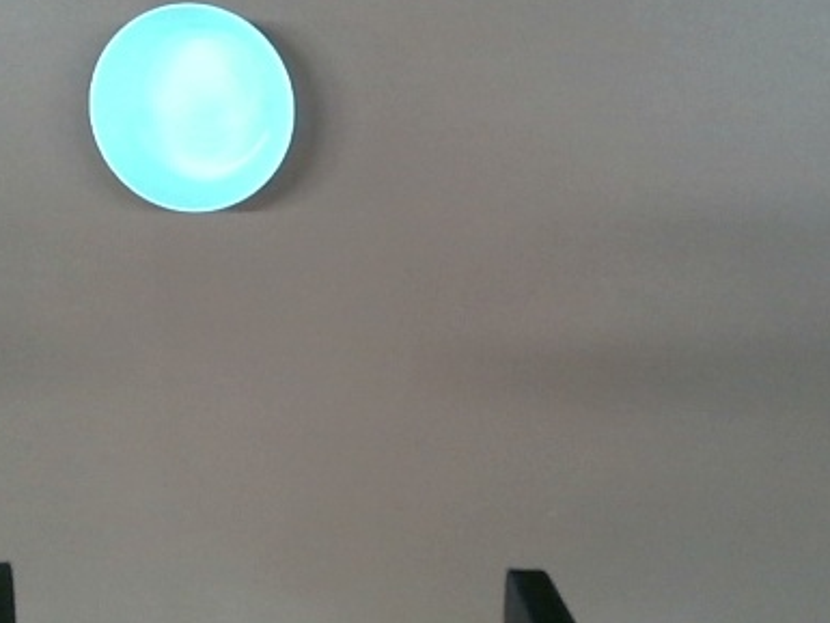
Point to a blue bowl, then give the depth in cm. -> (x=192, y=106), 53 centimetres
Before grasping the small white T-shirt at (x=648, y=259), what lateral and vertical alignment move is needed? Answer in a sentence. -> This photo doesn't show any small white T-shirt.
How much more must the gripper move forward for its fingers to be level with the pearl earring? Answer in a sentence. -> I don't see any pearl earring in this image.
